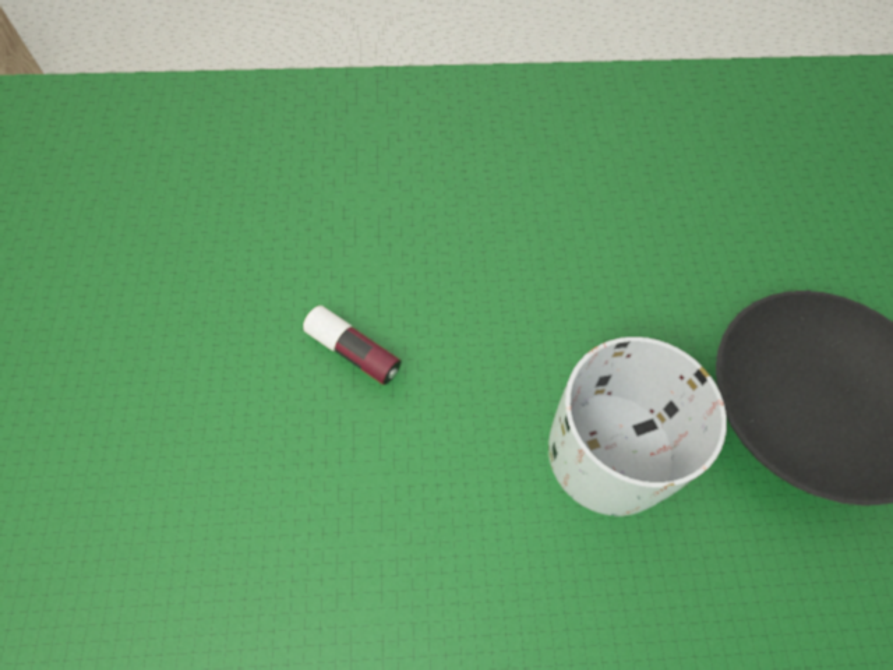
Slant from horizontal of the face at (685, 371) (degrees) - 90 deg
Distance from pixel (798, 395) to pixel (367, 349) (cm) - 29.4 cm
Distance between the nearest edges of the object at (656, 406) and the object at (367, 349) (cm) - 10.9 cm
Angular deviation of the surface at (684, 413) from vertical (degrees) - 2 deg
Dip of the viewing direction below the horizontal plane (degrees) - 62 deg
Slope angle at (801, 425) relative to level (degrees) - 0 deg
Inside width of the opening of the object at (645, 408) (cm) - 8.3 cm
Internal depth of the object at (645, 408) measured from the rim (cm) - 7.7 cm
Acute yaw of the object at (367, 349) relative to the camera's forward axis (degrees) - 56 deg
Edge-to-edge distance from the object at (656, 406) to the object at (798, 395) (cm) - 2.4 cm
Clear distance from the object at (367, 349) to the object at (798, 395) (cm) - 20.5 cm
